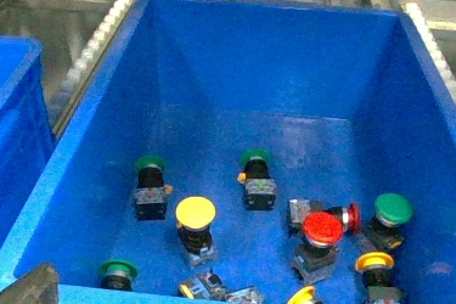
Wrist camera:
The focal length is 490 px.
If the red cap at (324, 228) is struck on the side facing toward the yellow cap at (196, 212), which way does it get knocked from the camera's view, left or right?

Right

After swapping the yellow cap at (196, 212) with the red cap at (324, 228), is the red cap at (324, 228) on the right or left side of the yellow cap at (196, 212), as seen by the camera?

Left

